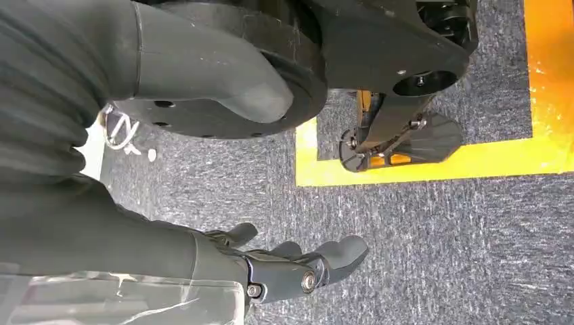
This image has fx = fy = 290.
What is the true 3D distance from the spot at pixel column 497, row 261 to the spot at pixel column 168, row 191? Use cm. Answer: about 104 cm
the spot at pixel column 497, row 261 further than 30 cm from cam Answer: yes
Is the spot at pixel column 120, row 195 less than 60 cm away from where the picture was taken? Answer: no
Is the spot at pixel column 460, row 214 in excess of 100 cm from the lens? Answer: no
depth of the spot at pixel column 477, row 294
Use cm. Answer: about 52 cm
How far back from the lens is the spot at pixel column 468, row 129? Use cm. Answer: about 57 cm
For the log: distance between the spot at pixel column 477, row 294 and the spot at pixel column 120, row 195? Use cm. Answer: about 141 cm
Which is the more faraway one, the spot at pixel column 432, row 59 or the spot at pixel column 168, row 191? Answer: the spot at pixel column 168, row 191
